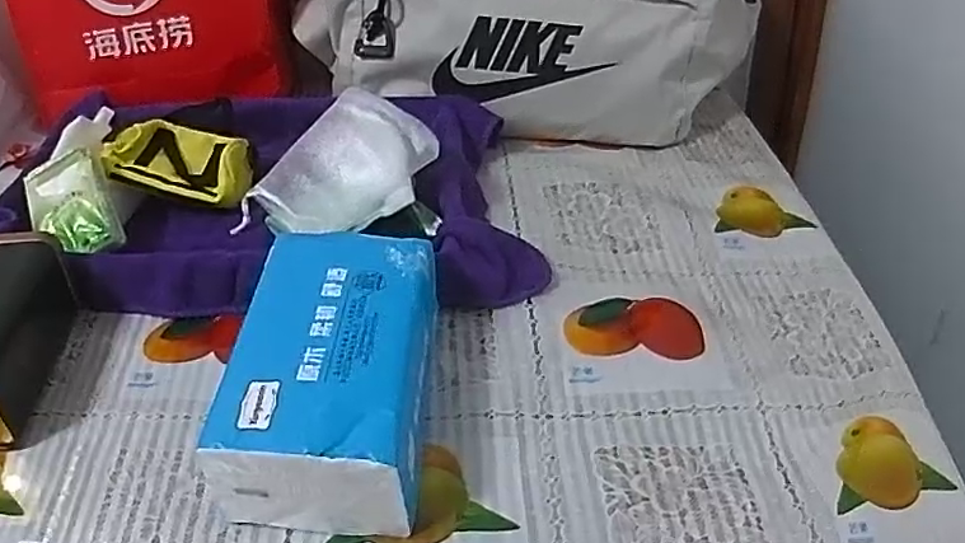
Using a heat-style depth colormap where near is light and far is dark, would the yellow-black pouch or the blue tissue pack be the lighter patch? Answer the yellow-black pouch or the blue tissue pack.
The blue tissue pack.
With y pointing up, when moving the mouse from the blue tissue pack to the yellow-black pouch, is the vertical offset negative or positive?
Positive.
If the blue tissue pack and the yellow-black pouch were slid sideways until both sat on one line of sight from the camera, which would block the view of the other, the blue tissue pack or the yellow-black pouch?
The blue tissue pack.
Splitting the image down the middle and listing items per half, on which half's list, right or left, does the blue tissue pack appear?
Left.
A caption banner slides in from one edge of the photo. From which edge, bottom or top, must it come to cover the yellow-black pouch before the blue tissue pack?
Top.
